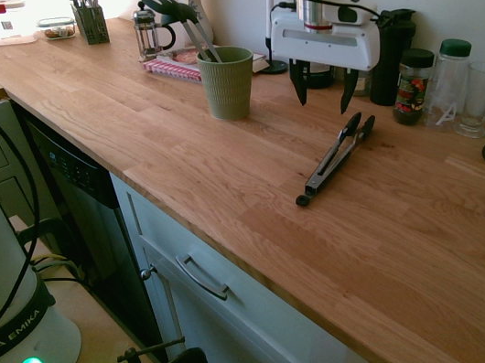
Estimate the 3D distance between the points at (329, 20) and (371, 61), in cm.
9.4
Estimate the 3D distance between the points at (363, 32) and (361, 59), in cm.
4.7
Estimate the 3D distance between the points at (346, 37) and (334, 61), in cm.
4.7
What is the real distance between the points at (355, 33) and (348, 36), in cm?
1.7
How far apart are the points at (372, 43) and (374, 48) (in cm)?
1.2
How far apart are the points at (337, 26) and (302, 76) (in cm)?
13.5
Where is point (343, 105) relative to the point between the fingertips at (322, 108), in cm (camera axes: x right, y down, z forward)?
3.5, -0.1, -4.1
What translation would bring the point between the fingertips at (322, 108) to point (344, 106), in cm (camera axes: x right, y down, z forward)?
3.7, 0.1, -4.1
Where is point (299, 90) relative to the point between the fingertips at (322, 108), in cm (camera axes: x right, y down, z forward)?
-4.5, -3.5, -0.5
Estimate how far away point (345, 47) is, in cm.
59.4
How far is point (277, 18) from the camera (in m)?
0.636
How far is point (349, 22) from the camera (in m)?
0.554
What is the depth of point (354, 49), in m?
0.587
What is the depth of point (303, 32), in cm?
62.5
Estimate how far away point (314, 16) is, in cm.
56.9
